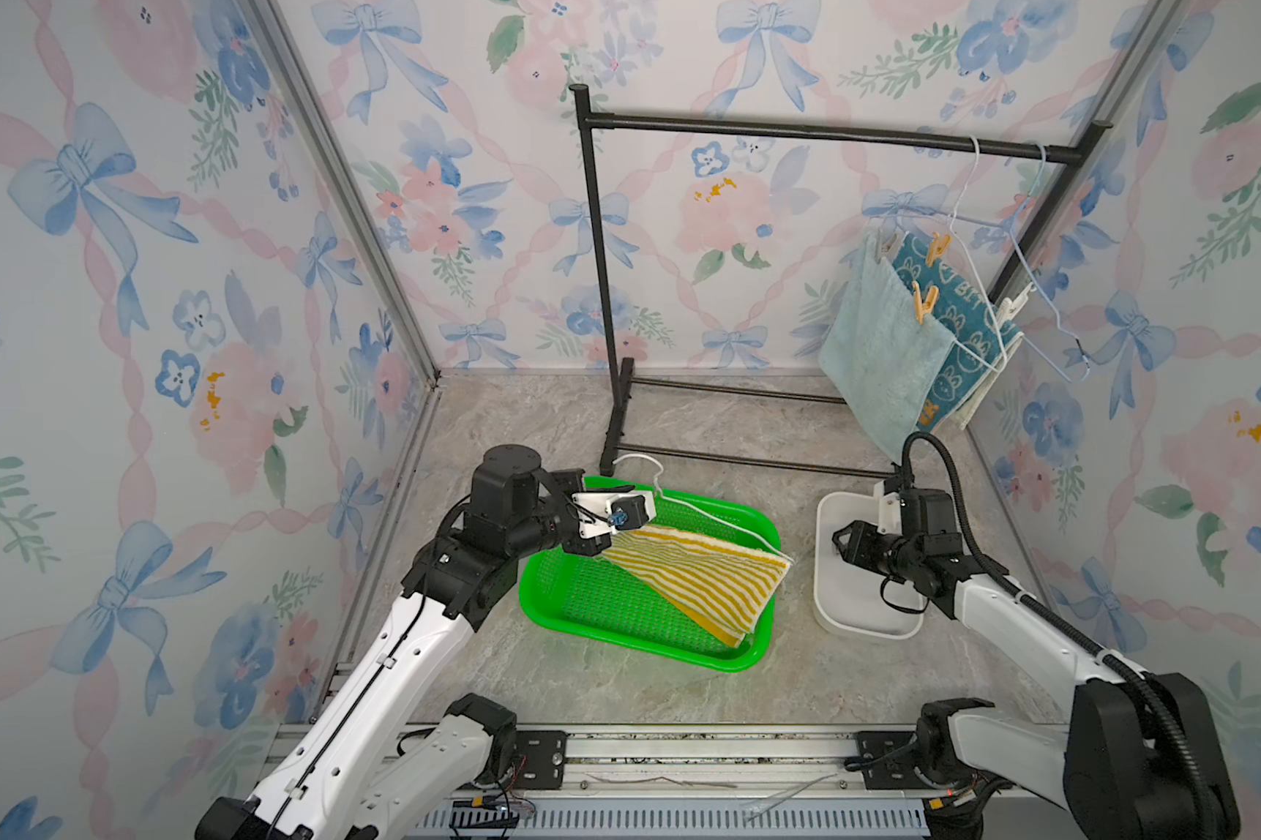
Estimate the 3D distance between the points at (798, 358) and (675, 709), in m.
0.788
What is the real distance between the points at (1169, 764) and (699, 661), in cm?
47.0
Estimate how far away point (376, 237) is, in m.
0.996
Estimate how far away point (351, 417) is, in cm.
98.0
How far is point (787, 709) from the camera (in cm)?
80.5
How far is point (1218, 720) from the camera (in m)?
0.669
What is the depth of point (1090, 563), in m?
0.875
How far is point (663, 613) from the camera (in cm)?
89.1
